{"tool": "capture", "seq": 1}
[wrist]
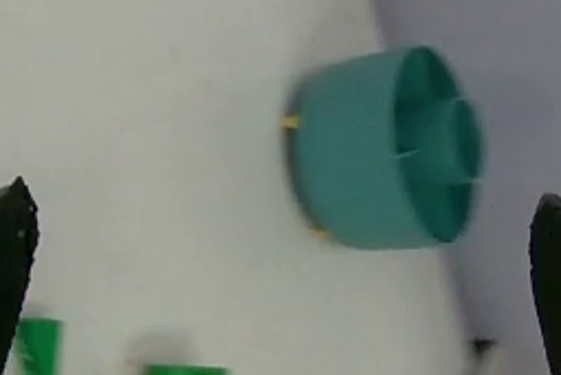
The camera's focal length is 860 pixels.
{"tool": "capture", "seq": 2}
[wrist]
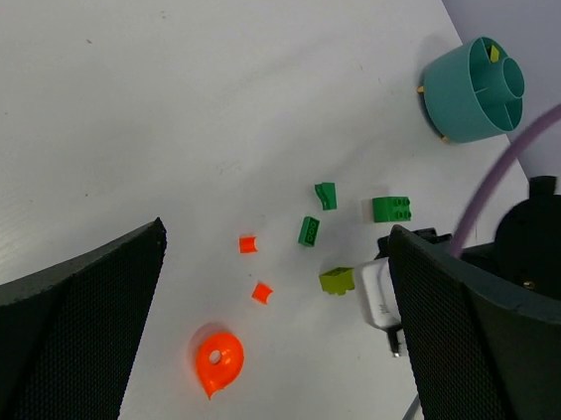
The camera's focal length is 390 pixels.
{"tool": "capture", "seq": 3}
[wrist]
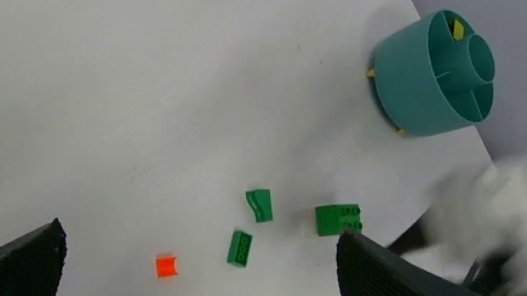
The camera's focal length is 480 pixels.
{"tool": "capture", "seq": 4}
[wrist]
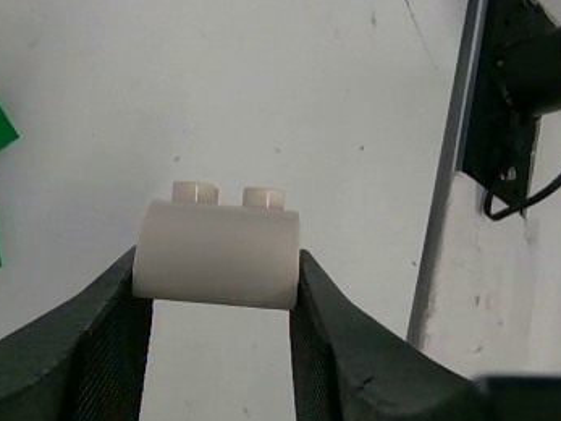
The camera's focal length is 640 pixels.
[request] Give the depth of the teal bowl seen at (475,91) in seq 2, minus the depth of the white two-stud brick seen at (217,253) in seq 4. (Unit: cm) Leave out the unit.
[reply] 44.6
